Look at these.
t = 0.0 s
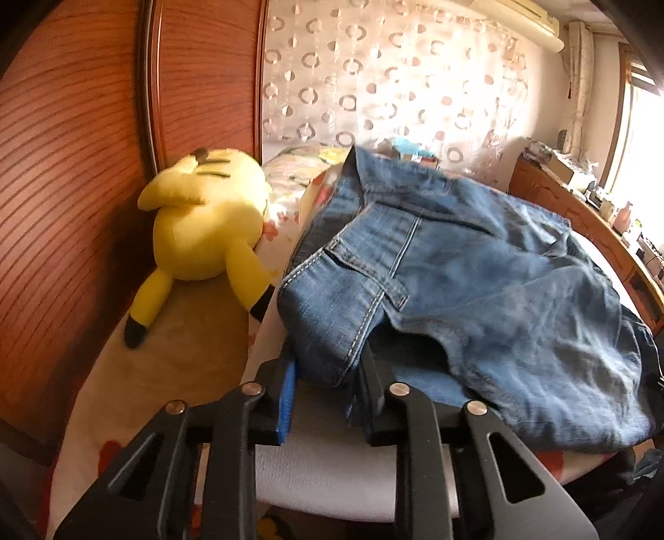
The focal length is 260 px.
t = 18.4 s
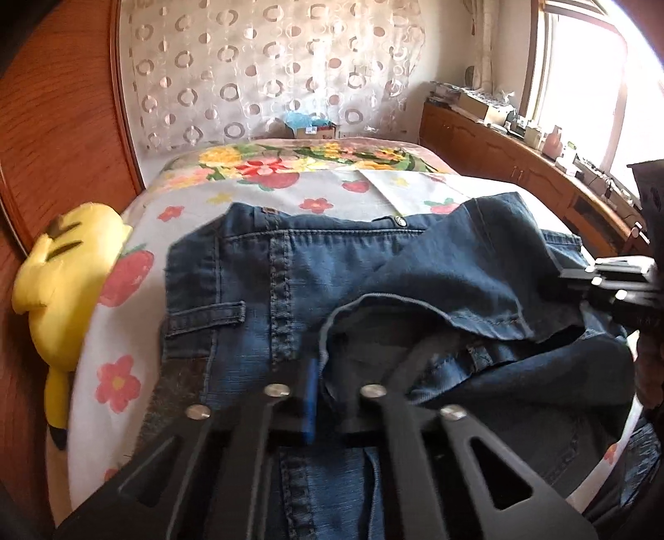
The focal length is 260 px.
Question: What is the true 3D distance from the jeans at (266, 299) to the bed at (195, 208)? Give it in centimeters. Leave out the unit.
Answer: 19.4

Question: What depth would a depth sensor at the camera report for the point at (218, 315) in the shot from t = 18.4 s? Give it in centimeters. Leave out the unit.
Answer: 13.2

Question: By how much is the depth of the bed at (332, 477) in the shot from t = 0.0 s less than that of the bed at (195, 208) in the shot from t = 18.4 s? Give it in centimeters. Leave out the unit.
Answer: 16.4

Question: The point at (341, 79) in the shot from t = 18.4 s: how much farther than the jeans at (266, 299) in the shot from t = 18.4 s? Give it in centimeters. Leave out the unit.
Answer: 137.7

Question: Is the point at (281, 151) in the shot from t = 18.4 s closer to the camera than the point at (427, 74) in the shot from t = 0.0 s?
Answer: yes

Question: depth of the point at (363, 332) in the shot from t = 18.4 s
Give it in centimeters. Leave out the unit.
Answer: 13.0

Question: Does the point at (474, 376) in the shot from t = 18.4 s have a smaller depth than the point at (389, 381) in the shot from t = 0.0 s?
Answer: no

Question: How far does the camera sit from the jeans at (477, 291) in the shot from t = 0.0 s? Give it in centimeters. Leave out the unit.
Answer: 15.2

